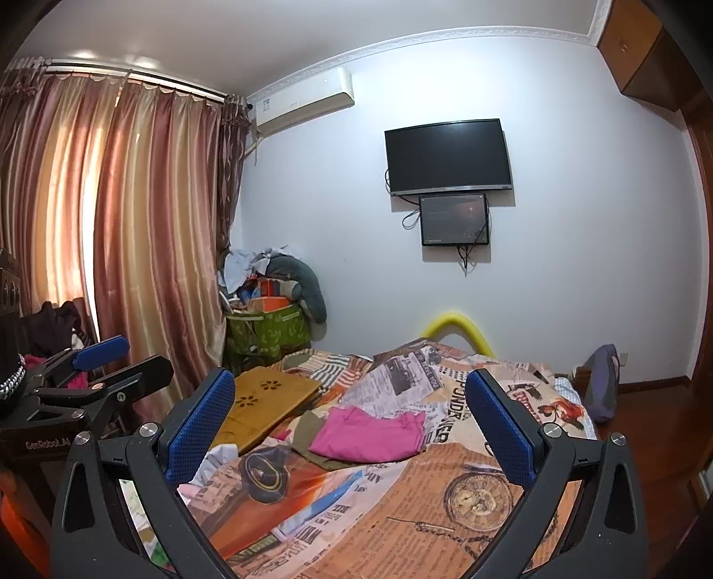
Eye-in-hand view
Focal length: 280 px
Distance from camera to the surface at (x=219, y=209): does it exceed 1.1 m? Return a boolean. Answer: true
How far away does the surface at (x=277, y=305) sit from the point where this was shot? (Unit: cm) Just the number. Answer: 176.7
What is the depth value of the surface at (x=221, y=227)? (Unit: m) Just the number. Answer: 2.026
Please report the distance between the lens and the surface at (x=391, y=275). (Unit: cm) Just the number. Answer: 173.0
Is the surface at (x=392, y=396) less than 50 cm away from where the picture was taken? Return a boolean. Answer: false
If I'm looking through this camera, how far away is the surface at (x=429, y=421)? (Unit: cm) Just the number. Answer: 64.7
